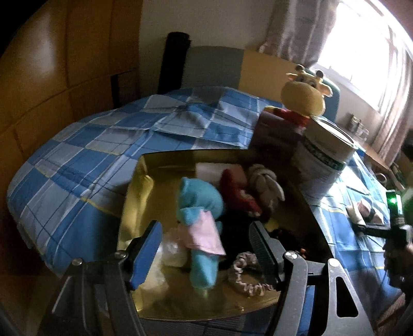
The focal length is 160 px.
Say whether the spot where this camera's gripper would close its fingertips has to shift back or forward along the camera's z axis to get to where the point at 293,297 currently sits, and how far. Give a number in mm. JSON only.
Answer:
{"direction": "back", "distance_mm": 87}

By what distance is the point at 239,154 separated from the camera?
0.331 meters

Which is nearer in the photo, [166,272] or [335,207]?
[166,272]

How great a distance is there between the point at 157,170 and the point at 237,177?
0.163 metres

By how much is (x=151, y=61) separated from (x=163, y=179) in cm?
128.6

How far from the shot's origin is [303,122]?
314 millimetres

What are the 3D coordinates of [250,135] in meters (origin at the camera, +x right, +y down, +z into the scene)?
(0.145, -0.145, 0.479)

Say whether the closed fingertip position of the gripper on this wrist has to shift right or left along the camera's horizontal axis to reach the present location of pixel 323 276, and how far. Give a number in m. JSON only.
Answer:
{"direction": "right", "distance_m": 0.063}

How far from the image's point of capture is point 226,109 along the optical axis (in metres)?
0.598

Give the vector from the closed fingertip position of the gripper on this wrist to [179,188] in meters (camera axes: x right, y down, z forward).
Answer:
(-0.033, -0.024, 0.075)

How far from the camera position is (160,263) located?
17.1cm

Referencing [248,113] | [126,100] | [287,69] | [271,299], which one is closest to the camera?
[271,299]

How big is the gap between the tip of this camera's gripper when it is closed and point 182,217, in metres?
0.049

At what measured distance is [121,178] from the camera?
0.307 metres

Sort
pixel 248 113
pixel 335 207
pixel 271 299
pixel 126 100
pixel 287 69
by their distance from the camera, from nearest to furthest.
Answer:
pixel 271 299 < pixel 335 207 < pixel 248 113 < pixel 287 69 < pixel 126 100

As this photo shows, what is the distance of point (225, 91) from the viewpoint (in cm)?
66.4

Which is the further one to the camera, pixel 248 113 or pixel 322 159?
pixel 248 113

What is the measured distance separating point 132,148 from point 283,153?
375 millimetres

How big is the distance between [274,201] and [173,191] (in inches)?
7.07

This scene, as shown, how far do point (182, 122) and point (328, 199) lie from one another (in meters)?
0.509

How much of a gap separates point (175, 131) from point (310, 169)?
1.255 ft

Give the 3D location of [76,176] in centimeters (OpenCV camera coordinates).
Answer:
(-31.6, -1.1, 29.7)

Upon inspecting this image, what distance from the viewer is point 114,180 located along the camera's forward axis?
30.2 centimetres

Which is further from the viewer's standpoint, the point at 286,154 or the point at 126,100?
the point at 126,100

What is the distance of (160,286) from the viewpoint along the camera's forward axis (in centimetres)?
16.8

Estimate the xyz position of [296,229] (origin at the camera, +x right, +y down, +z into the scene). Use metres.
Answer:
(0.164, 0.088, 0.240)

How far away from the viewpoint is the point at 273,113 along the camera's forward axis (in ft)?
1.187
